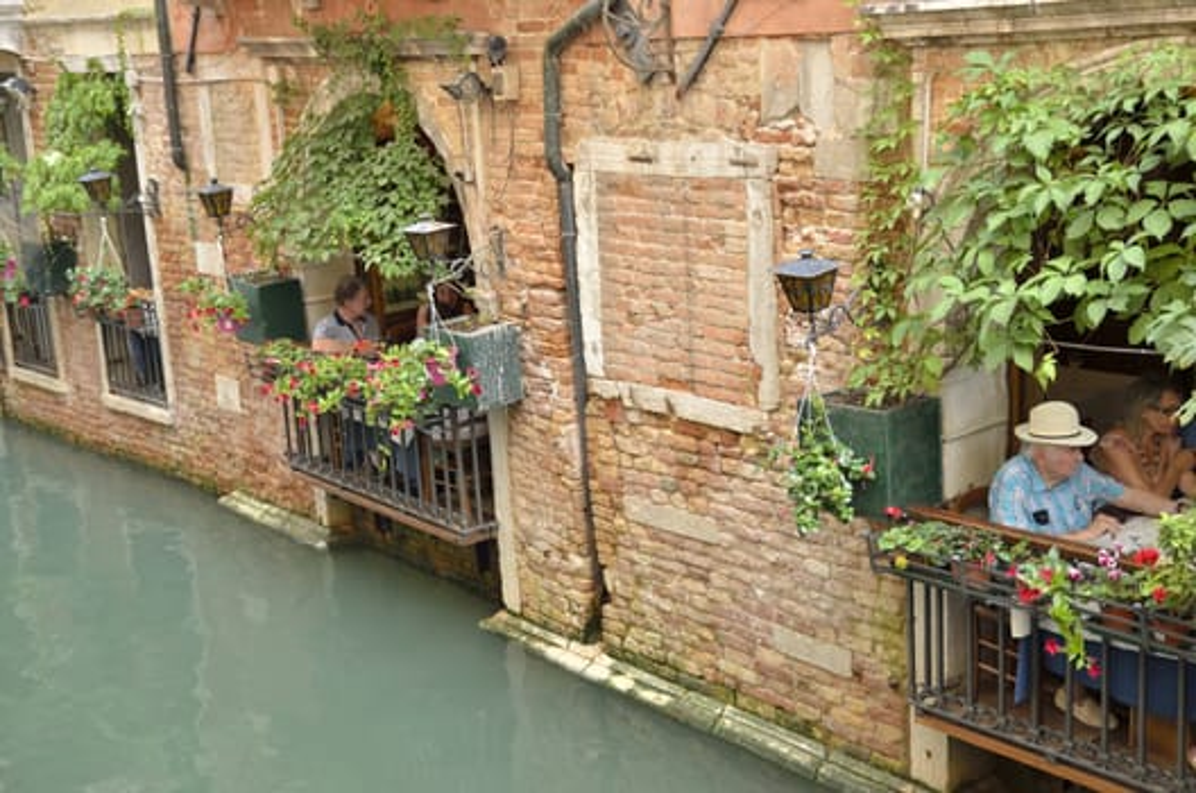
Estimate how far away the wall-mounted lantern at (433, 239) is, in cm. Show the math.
Edge pixels: (404, 227), (457, 227)
Physical span ≈ 27.1 cm
Apparent span = 457 − 404 = 53 px
Focal length ≈ 1530 px
Distance = focal length × physical span ÷ apparent span = 1530 × 27.1 ÷ 53 = 782.3 cm
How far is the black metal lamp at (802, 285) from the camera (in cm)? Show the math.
Edge pixels: (799, 254), (827, 308)
Physical span ≈ 23.0 cm
Apparent span = √((827 − 799)² + (308 − 254)²) = 61 px
Distance = focal length × physical span ÷ apparent span = 1530 × 23.0 ÷ 61 = 576.9 cm
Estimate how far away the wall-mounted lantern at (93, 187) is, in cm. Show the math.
Edge pixels: (100, 169), (100, 209)
Physical span ≈ 27.7 cm
Apparent span = 209 − 169 = 40 px
Distance = focal length × physical span ÷ apparent span = 1530 × 27.7 ÷ 40 = 1059.5 cm
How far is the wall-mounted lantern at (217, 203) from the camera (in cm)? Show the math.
Edge pixels: (217, 178), (217, 222)
Physical span ≈ 27.9 cm
Apparent span = 222 − 178 = 44 px
Distance = focal length × physical span ÷ apparent span = 1530 × 27.9 ÷ 44 = 970.2 cm
